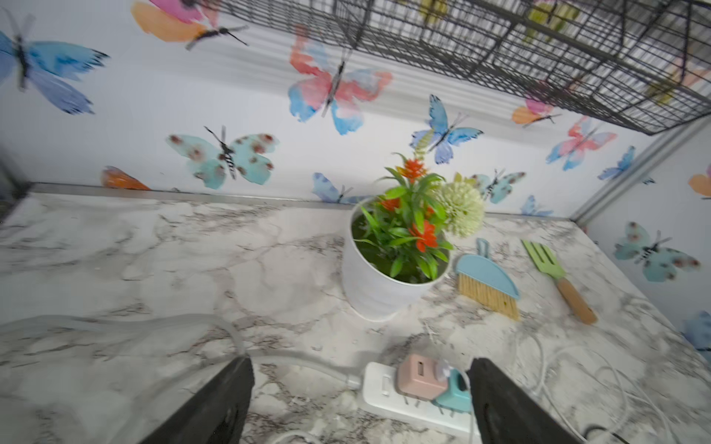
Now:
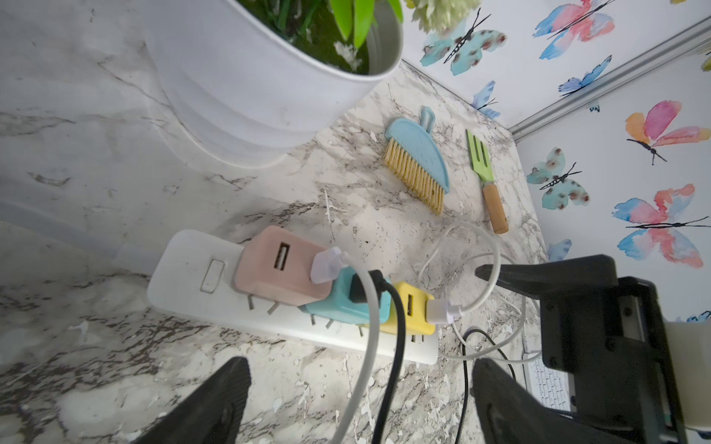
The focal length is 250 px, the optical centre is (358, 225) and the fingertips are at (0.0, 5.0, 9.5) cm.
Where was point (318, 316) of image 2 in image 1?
[443, 407]
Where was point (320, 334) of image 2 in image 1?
[448, 420]
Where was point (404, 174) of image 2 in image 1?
[476, 296]
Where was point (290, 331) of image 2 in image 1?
[430, 418]
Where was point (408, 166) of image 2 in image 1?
[478, 289]
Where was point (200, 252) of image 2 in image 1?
[378, 373]
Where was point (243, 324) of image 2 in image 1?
[405, 413]
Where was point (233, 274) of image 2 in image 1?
[395, 383]
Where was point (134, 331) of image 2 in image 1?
[355, 421]
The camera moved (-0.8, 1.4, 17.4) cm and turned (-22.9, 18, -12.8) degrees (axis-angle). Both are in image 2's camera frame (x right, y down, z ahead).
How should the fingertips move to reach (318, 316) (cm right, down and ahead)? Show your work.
Same point in image 1: (443, 407)
Lens distortion: small, but non-square pixels can throw off triangulation
Depth by eye ≈ 16.1 cm
Right of the camera ≈ -2.6 cm
Down from the camera ≈ 5.5 cm
From the fingertips = (right, down, depth) − fingertips = (-2.6, 5.5, 16.1) − (0.0, 5.0, 9.5) = (-2.6, 0.5, 6.6) cm
Between the fingers? no
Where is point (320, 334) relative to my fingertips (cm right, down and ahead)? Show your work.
Same point in image 1: (448, 420)
Lens distortion: small, but non-square pixels can throw off triangulation
Depth by eye ≈ 16.3 cm
Right of the camera ≈ -2.5 cm
Down from the camera ≈ 6.6 cm
From the fingertips = (right, down, depth) − fingertips = (-2.5, 6.6, 16.3) − (0.0, 5.0, 9.5) = (-2.5, 1.6, 6.8) cm
Between the fingers? no
